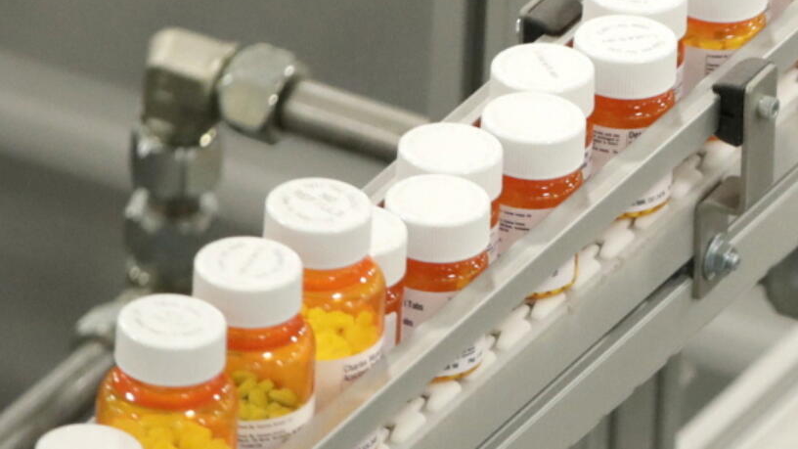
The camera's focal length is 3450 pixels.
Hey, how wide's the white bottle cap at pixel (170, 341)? 0.03 metres.
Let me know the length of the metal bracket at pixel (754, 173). 0.09 metres.
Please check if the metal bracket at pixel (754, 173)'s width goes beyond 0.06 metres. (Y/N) N.
